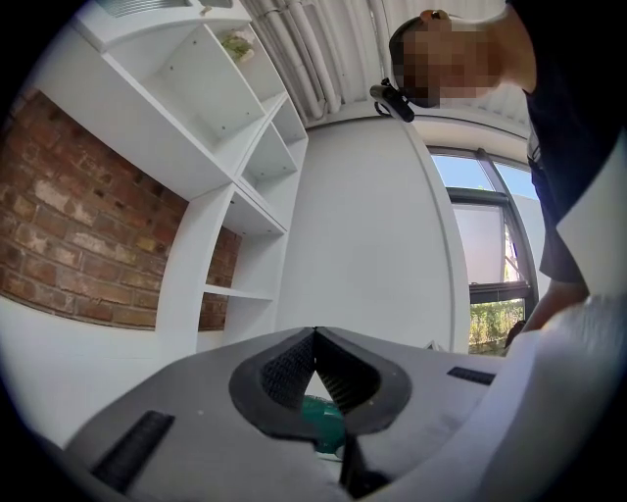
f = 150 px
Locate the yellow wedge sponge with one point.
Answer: I can't answer that: there isn't a yellow wedge sponge in the photo.
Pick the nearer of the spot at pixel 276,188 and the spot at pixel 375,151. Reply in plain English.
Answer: Checking the spot at pixel 276,188 against the spot at pixel 375,151, the one with less depth is the spot at pixel 276,188.
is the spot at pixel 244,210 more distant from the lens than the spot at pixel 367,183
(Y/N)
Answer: N
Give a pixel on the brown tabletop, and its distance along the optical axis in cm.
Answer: No brown tabletop in view, so I can't say.
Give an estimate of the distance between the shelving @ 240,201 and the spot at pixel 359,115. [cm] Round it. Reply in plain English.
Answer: As the crow flies, the shelving @ 240,201 to the spot at pixel 359,115 is 171 cm.
